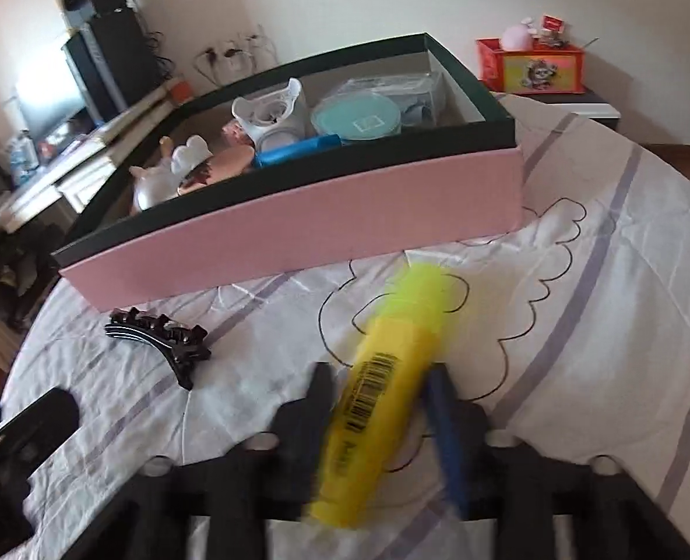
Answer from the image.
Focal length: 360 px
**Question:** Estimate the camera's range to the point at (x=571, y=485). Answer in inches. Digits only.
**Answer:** 2.4

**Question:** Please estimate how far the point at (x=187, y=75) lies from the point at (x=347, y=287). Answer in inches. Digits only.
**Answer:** 55.3

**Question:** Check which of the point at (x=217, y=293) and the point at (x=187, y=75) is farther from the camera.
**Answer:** point at (x=187, y=75)

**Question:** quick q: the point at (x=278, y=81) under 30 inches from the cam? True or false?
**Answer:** True.

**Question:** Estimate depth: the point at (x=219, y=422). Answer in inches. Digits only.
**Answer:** 5.3

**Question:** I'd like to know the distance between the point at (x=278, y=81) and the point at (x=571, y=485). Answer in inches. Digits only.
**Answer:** 14.8

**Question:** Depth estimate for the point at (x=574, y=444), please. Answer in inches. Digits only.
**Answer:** 3.5

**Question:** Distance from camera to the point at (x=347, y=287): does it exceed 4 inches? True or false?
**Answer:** True.

